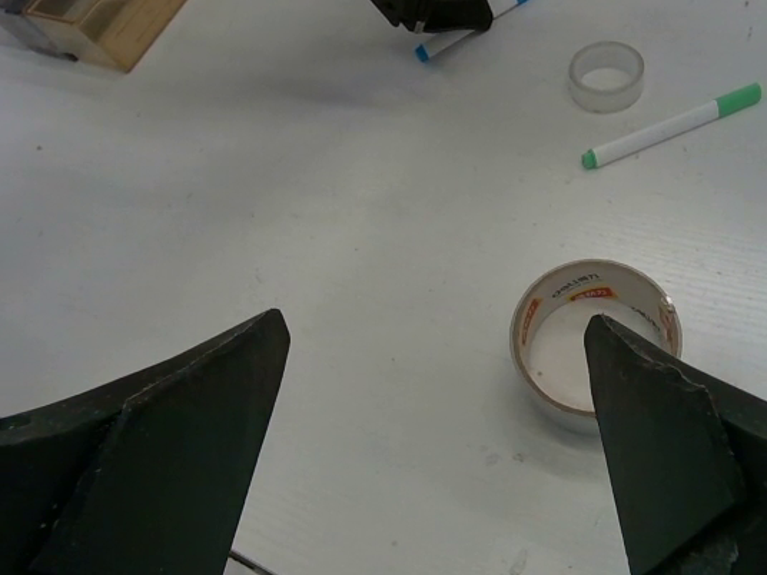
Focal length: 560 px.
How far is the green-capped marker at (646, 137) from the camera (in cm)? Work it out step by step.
Actual size ≈ 12.3 cm
Endpoints: (583, 163), (761, 91)
Apparent size = √((761 - 583)² + (163 - 91)²) = 192 px
Depth = focal length × actual size / apparent size = 560 × 12.3 / 192 = 35.9 cm
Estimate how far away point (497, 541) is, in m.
0.289
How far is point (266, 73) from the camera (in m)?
0.492
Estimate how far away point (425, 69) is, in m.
0.448
